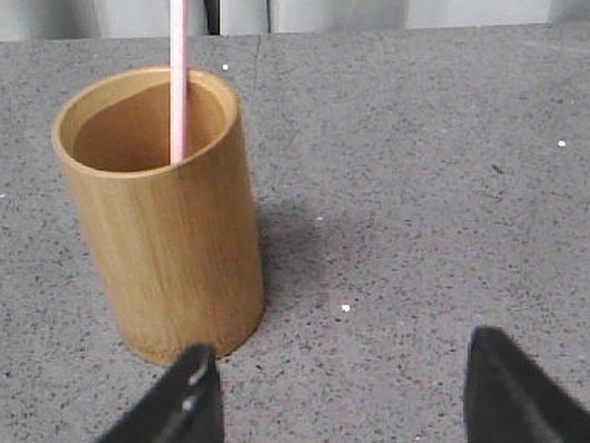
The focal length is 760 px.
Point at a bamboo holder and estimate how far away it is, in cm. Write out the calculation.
Position in the image: (168, 226)
Edge pixels: (82, 226), (252, 201)
Size in the image = sqrt((252 - 82)**2 + (226 - 201)**2) = 172 px
Real size ~ 7.5 cm
Distance from the camera = focal length * real size / size in the image = 760 * 7.5 / 172 = 33.1 cm
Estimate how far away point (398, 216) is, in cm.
46.9
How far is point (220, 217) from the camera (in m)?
0.333
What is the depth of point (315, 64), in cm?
60.5
